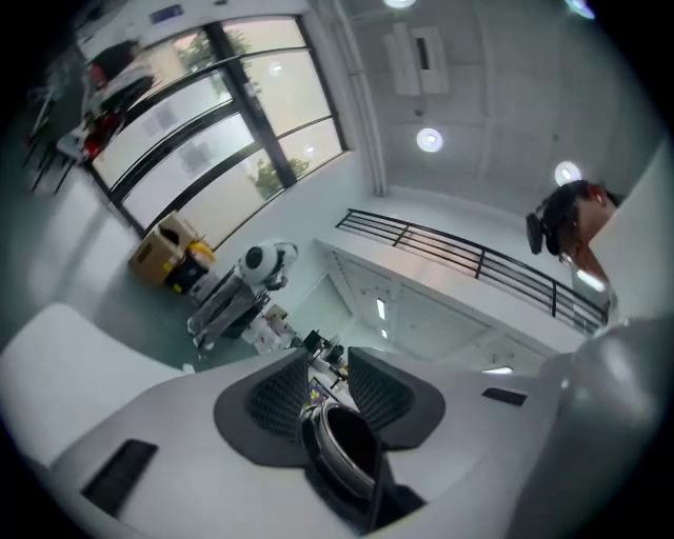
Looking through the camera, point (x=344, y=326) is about twenty-two feet away.
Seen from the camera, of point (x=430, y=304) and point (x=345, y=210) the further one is point (x=345, y=210).
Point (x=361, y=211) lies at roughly thirteen feet from the camera.
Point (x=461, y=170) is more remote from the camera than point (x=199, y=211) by three feet.
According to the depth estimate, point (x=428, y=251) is nine feet from the camera.
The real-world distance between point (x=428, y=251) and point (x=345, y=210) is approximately eight feet.
